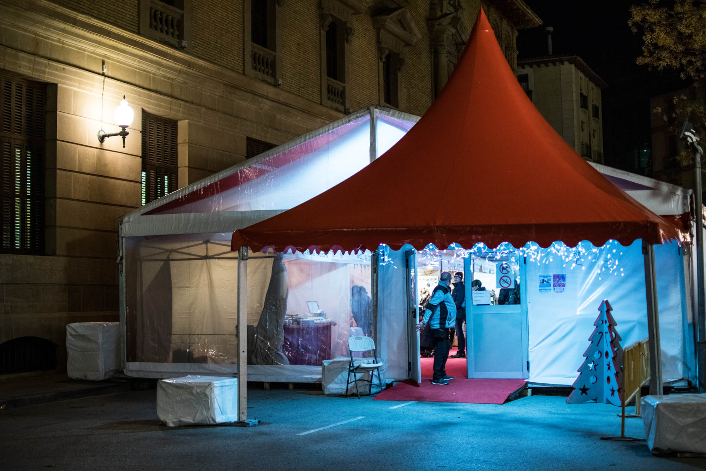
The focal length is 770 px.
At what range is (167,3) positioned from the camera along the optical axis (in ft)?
57.2

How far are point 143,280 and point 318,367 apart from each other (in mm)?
3348

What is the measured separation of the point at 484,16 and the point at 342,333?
5265 millimetres

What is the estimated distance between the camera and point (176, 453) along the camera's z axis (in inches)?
285

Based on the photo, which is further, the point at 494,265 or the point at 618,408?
the point at 494,265

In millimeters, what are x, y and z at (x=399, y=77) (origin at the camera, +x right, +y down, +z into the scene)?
(1612, -5493, 26609)

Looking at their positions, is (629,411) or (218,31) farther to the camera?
(218,31)

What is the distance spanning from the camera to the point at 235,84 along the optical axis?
1872cm

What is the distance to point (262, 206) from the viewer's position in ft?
40.0

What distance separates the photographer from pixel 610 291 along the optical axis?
1134 cm

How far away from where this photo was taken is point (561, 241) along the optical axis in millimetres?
7781

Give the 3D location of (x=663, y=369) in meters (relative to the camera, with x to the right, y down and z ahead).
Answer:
(4.43, 1.90, 10.93)

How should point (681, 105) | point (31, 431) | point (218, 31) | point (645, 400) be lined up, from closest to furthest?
point (645, 400), point (31, 431), point (218, 31), point (681, 105)

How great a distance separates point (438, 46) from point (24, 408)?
2235 cm

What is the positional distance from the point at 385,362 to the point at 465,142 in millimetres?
4639

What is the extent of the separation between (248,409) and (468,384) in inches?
147

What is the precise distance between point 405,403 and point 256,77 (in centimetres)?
1137

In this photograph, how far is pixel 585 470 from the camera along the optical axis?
252 inches

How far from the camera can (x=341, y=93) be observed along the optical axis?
915 inches

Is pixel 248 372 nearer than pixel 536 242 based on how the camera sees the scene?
No

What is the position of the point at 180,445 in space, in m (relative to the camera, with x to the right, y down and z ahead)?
(-1.71, 2.09, 7.62)

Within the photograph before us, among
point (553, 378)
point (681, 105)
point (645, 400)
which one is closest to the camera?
point (645, 400)

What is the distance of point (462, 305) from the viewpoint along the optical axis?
16141 millimetres
